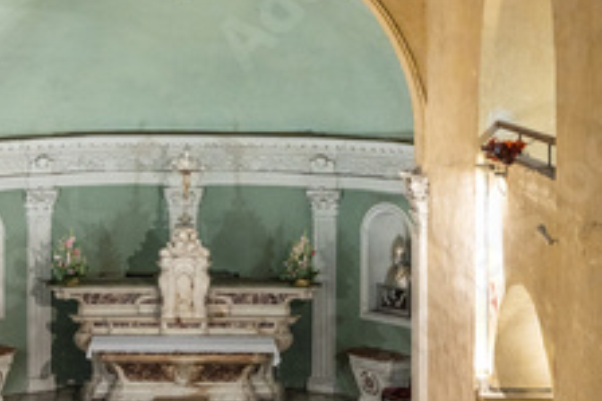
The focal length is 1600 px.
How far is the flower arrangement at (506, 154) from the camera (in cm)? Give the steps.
Edge pixels: (481, 150), (523, 151)
Physical span ≈ 34.8 cm
Apparent span = √((523 - 481)² + (151 - 150)²) = 42 px
Depth = focal length · physical span / apparent span = 1600 · 34.8 / 42 = 1325.7 cm
